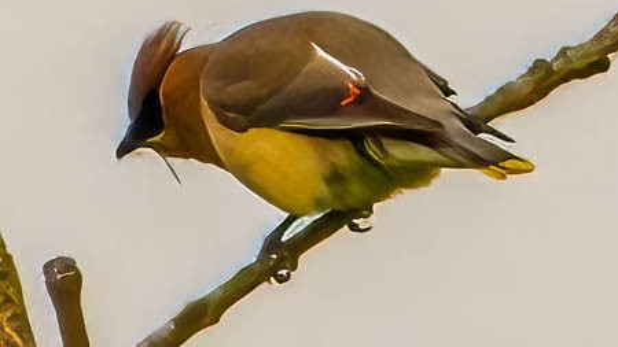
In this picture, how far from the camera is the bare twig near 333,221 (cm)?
70.4

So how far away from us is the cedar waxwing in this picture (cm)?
66.5

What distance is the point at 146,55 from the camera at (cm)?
68.4

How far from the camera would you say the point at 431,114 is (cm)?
64.9

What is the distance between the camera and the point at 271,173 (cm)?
69.2

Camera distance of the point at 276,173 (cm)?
69.2

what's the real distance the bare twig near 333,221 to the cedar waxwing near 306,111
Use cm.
5.6

